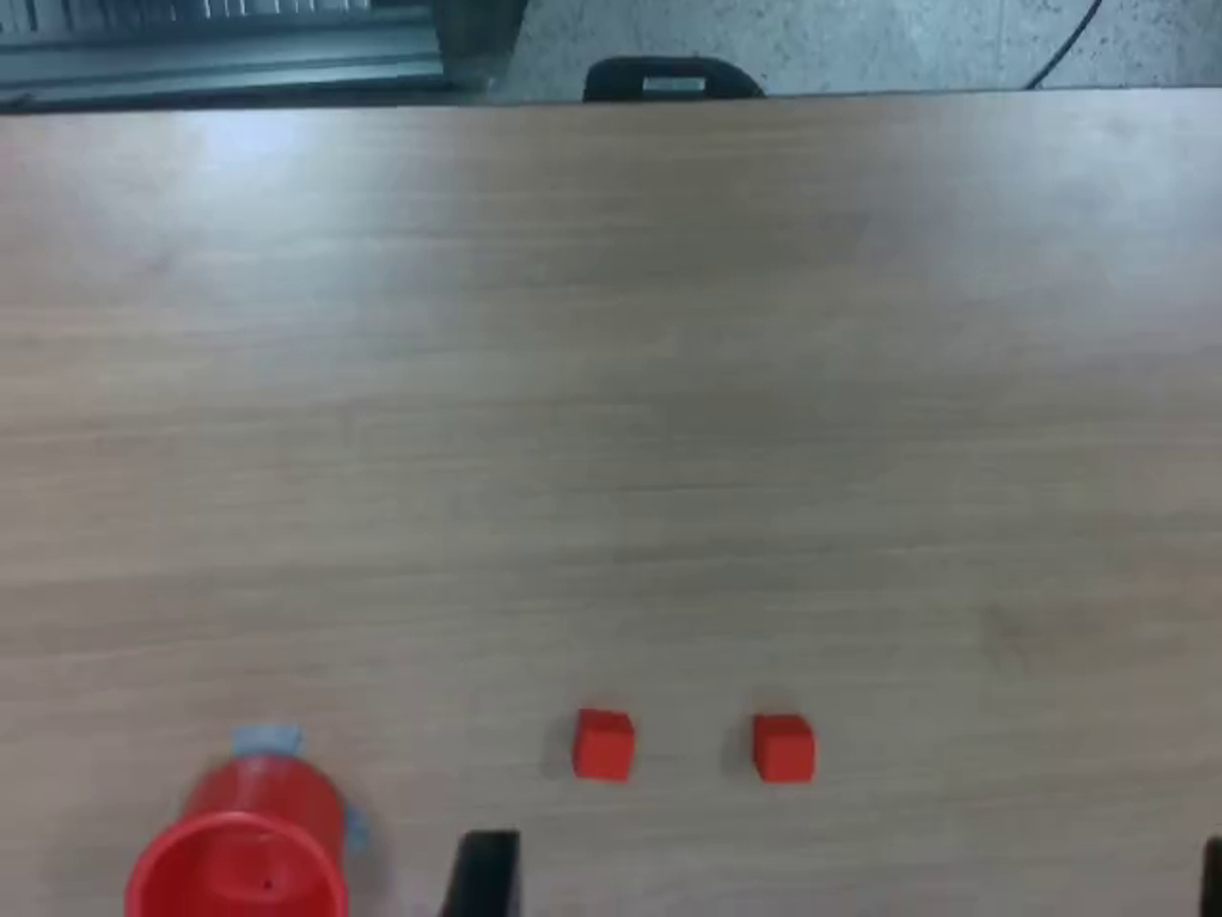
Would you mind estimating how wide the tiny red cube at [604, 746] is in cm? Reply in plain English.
2.8 cm, roughly.
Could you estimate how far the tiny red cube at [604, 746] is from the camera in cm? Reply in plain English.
Its depth is about 57.3 cm.
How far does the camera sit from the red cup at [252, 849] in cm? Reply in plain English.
Estimated at 58.2 cm.
